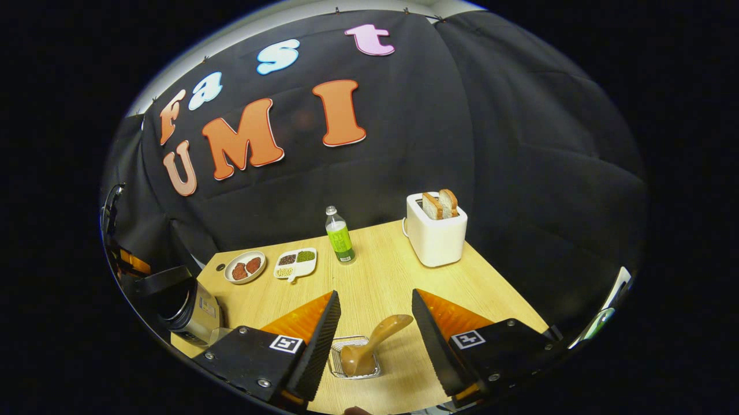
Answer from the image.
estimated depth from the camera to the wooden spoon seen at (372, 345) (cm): 18
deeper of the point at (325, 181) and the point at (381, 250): point at (325, 181)
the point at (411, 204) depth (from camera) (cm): 52
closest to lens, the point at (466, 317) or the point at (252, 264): point at (466, 317)
